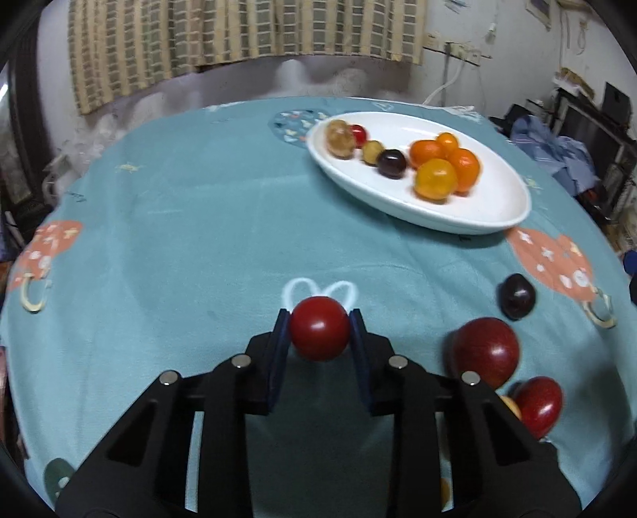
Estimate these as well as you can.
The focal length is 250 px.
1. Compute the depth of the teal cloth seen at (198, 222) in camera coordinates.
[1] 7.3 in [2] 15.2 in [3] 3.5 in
1
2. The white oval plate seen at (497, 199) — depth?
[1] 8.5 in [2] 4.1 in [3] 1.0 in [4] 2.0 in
1
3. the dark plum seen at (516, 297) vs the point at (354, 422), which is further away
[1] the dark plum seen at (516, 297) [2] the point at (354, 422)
1
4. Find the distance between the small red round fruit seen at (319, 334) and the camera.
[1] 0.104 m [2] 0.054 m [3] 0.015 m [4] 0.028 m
1
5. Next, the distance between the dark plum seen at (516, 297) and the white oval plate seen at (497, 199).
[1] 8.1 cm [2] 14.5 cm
2
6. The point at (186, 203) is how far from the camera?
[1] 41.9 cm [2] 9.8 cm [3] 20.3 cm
3
